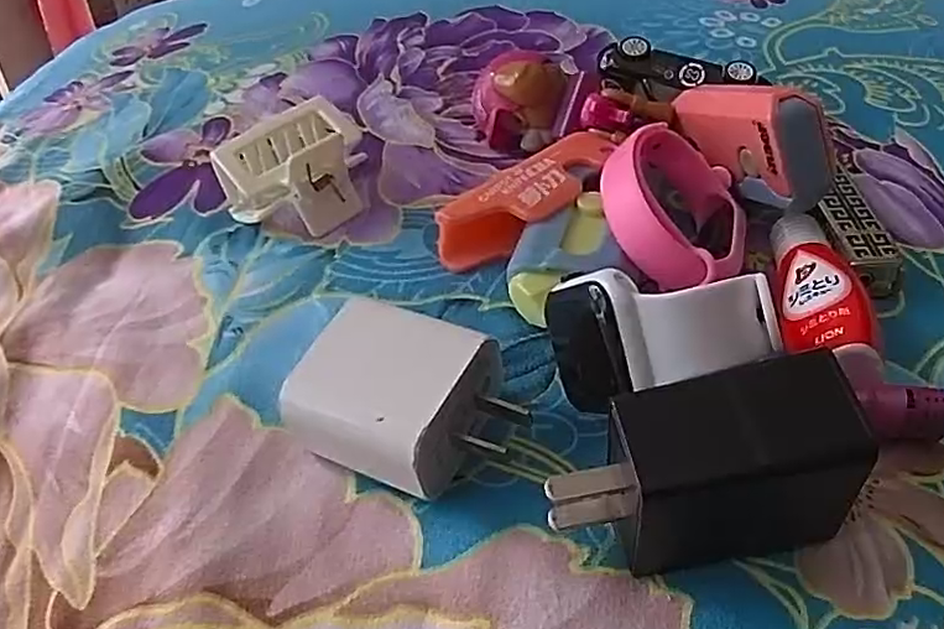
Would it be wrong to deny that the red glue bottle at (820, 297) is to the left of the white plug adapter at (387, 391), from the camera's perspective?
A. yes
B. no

B. no

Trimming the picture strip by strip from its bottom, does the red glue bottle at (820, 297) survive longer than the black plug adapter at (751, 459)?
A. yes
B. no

A. yes

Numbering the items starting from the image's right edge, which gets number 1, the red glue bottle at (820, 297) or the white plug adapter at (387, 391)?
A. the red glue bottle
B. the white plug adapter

A. the red glue bottle

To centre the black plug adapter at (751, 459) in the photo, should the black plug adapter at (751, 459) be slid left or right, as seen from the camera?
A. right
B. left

B. left

